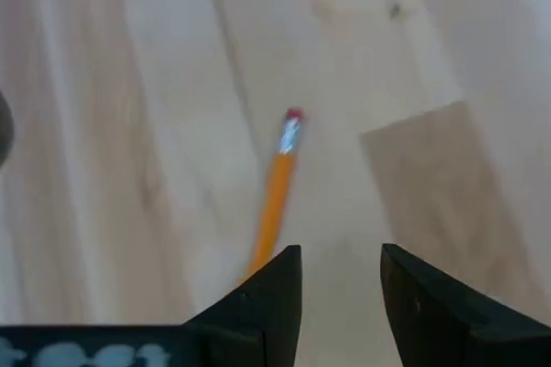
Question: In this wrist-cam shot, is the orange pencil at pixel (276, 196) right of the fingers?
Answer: No

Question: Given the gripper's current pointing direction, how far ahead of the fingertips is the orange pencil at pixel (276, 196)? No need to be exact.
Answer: 4 centimeters along the approach axis.

